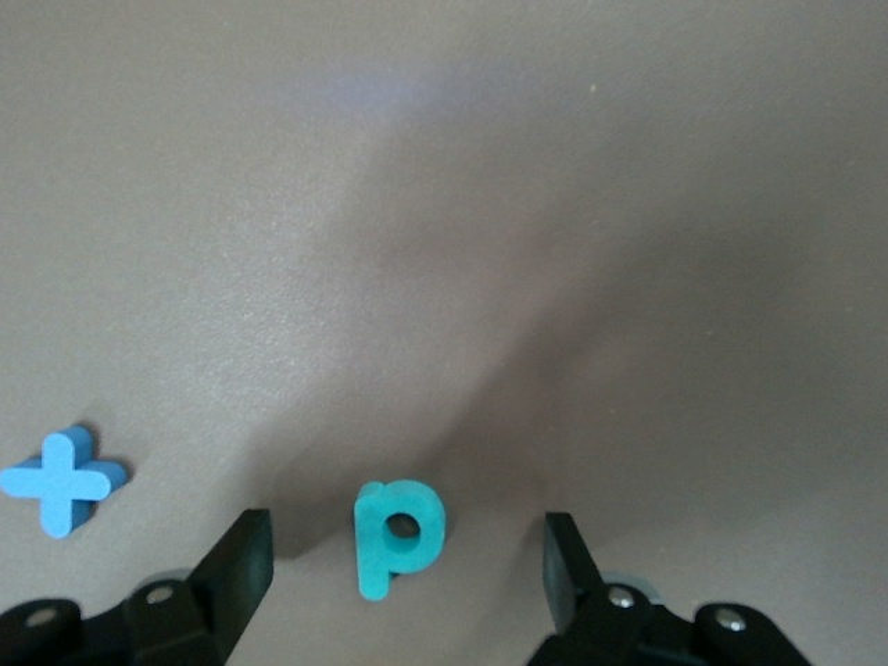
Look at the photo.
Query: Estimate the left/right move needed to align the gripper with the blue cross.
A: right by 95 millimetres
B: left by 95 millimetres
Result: B
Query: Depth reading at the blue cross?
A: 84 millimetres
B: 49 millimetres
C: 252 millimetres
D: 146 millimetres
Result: D
